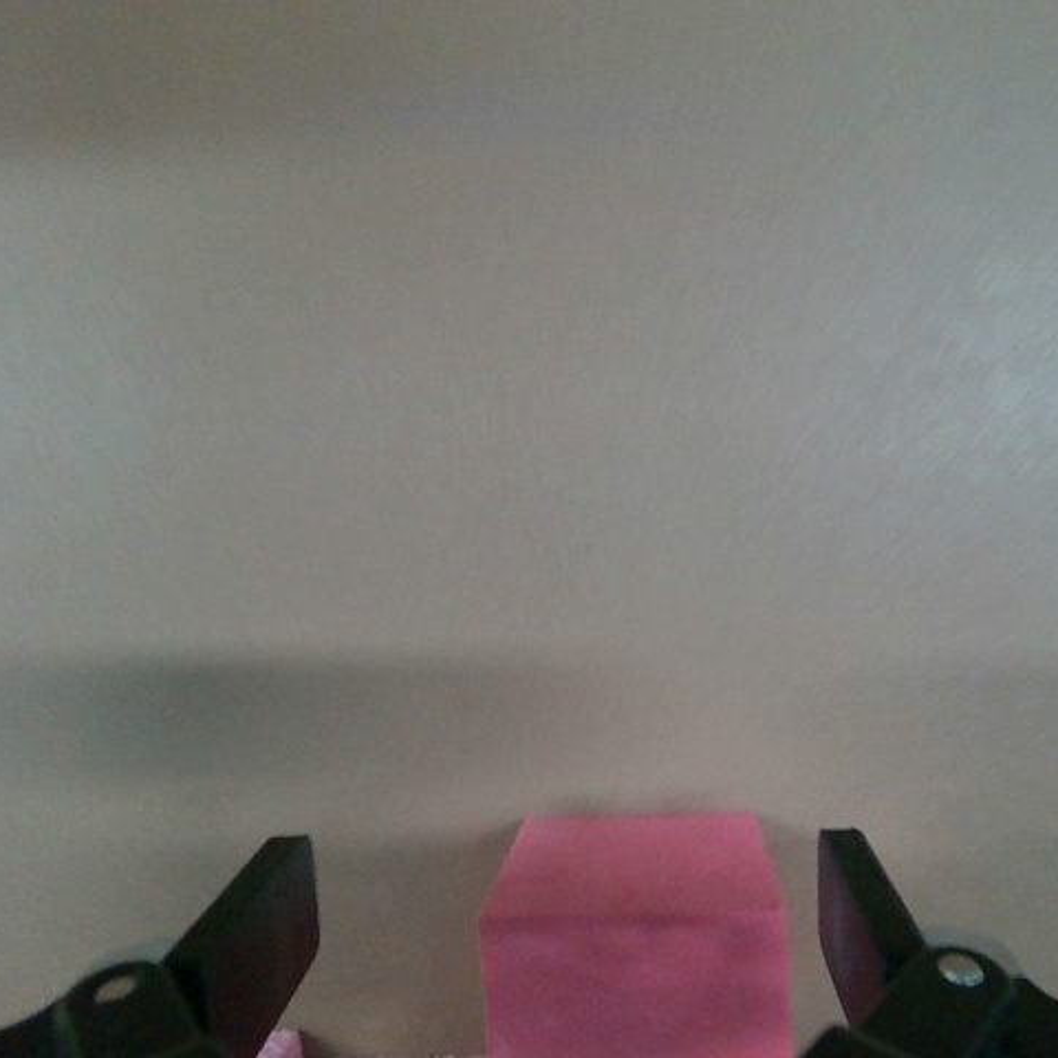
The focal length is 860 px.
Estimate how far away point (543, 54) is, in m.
0.222
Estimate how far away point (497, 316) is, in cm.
22.3
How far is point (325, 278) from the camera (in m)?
0.226
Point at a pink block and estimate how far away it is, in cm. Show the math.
Pixel: (633, 935)
Opposite edges: (481, 942), (787, 934)
Size in the image = √((787 - 481)² + (942 - 934)²) = 306 px
Real size ≈ 5.9 cm
Distance = focal length × real size / size in the image = 860 × 5.9 / 306 = 16.6 cm
